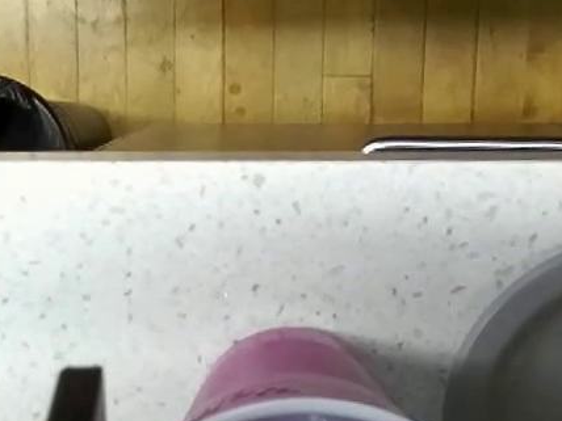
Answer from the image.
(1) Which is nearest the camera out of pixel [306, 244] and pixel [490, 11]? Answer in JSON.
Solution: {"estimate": "pixel [306, 244]"}
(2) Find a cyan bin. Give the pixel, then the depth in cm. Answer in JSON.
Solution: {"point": null, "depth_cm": null}
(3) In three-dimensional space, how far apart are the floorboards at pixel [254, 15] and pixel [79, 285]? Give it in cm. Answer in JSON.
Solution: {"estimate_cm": 87.9}
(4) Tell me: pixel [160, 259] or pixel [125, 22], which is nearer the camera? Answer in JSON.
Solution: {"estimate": "pixel [160, 259]"}
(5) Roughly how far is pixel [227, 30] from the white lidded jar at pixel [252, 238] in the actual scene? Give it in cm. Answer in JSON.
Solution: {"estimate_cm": null}
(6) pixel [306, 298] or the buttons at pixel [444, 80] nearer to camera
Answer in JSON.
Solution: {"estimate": null}
